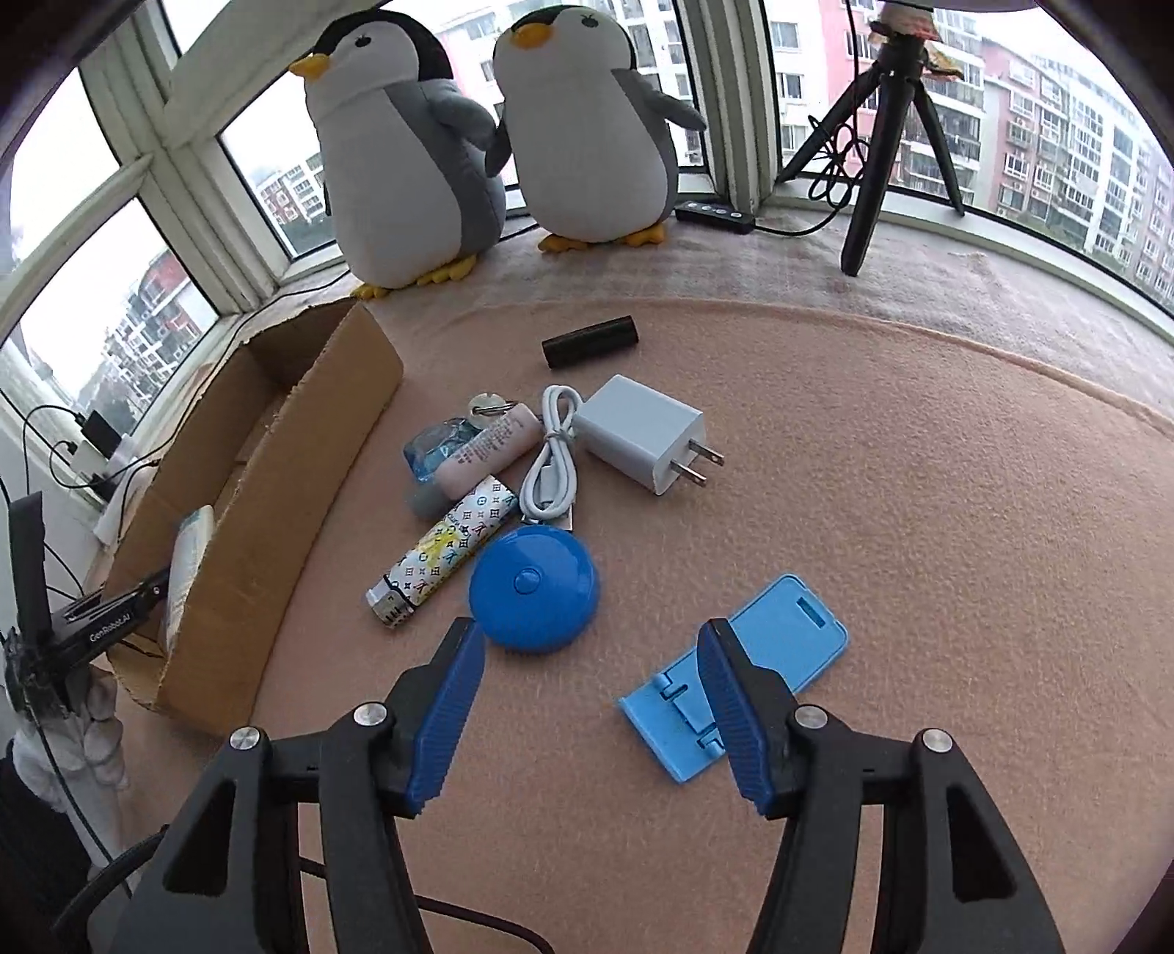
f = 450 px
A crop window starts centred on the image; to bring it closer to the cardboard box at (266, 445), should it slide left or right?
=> left
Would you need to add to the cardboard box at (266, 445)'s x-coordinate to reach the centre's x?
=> yes
